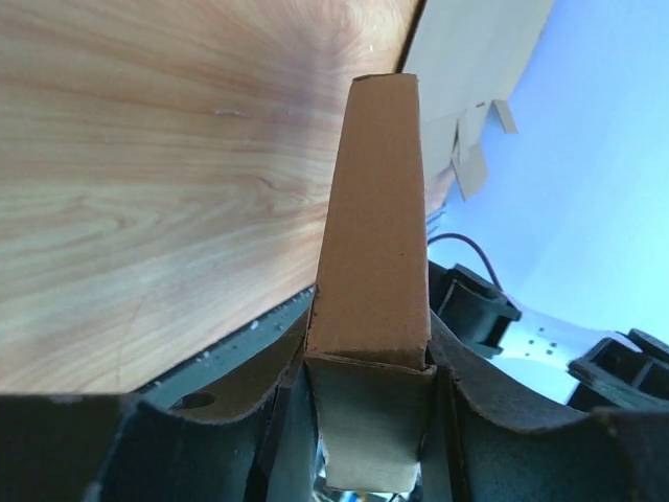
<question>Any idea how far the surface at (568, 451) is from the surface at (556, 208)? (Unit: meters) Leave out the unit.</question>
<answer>0.804</answer>
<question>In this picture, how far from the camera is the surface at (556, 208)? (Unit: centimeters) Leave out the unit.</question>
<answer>74.6</answer>
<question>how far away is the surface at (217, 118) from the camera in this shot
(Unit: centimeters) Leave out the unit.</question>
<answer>15.9</answer>
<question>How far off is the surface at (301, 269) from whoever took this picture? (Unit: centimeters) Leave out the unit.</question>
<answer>30.1</answer>
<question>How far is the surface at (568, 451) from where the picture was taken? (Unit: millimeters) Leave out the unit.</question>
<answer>34</answer>
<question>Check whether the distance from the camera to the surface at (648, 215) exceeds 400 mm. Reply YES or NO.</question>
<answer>YES</answer>
